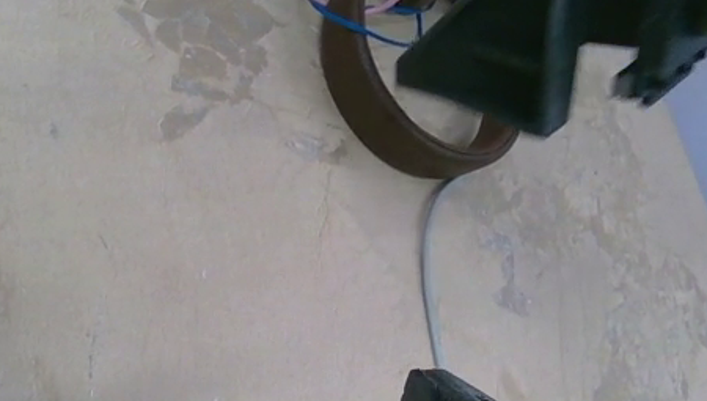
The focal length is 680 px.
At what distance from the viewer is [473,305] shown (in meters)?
0.423

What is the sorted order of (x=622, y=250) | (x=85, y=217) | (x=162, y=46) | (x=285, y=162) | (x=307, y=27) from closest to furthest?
(x=85, y=217)
(x=162, y=46)
(x=285, y=162)
(x=307, y=27)
(x=622, y=250)

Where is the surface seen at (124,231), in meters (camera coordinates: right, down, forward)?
(-0.099, 0.013, 0.283)

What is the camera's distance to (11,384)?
0.229 metres

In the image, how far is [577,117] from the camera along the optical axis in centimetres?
60.0

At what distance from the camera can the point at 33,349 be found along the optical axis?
0.239 meters

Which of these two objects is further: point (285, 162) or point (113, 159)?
point (285, 162)

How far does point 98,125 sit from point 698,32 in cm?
23.4

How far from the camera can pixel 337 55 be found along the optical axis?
39.8cm

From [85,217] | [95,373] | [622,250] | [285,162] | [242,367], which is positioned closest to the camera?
[95,373]

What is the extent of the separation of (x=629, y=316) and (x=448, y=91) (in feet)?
1.090

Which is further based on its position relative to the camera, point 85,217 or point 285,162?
point 285,162

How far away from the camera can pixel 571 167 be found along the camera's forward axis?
56.3 cm

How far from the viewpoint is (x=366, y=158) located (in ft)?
1.332

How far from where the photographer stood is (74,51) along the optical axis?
0.982 feet

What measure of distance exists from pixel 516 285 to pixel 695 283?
0.858 feet

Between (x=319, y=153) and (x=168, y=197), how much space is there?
0.104m

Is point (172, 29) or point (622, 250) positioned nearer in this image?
point (172, 29)

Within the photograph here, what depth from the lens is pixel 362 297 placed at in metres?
0.363

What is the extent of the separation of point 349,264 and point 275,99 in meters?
0.098

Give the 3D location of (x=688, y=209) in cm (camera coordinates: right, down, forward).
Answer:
(30.7, 1.1, 68.2)

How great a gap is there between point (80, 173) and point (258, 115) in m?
0.110

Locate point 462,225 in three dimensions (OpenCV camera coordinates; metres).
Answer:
(0.067, 0.017, 0.444)
